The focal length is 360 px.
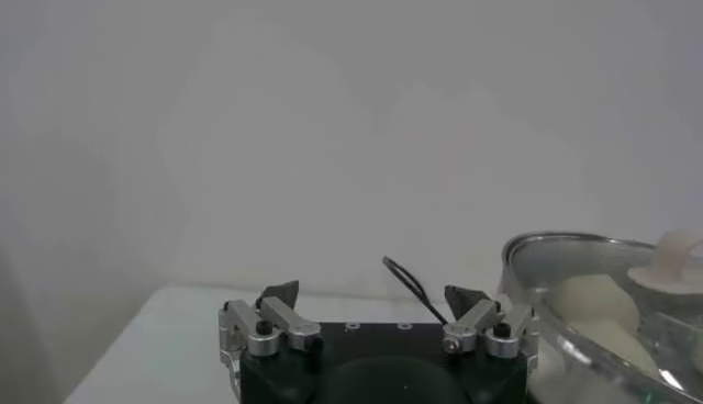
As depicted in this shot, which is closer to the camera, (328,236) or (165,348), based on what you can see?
(165,348)

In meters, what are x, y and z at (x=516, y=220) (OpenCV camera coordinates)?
(0.268, 0.027, 0.592)

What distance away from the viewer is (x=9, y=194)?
1.686 ft

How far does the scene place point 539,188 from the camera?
0.57 meters

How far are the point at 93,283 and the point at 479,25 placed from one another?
690 millimetres

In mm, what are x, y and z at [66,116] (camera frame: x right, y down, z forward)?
(-391, -118, 486)

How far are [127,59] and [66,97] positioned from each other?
100 millimetres

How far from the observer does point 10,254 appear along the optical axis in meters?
0.54

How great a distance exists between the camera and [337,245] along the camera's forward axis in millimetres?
589

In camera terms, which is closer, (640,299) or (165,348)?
(640,299)

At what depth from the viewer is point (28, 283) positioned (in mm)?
554

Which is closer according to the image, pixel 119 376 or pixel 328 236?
pixel 119 376

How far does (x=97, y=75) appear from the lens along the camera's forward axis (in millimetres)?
473

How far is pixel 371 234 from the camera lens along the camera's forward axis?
58.8cm

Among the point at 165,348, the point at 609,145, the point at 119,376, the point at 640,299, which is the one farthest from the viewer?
the point at 609,145

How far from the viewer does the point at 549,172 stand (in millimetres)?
562

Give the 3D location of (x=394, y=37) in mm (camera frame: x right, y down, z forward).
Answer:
(56, -223, 484)

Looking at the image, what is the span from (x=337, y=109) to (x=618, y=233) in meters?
0.52

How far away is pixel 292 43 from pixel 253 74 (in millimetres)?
67

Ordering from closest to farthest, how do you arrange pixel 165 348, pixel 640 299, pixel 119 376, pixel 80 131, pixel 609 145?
pixel 640 299, pixel 119 376, pixel 165 348, pixel 80 131, pixel 609 145

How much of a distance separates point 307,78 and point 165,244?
334 millimetres

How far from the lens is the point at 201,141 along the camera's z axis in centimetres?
51.4

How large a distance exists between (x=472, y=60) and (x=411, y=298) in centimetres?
39.1
